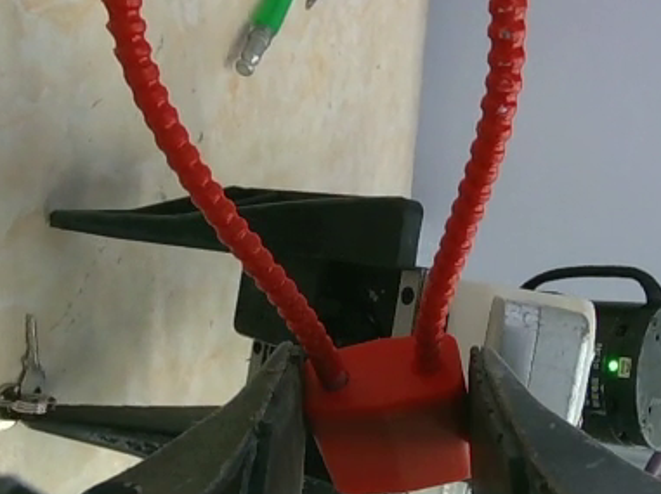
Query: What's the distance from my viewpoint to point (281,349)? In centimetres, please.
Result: 13.9
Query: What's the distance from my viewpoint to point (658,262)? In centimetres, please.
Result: 85.3
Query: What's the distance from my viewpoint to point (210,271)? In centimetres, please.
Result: 36.1
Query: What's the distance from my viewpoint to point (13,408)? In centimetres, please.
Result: 22.9
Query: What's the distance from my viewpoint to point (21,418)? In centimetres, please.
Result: 23.1
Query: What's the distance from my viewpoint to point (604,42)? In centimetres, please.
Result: 79.9
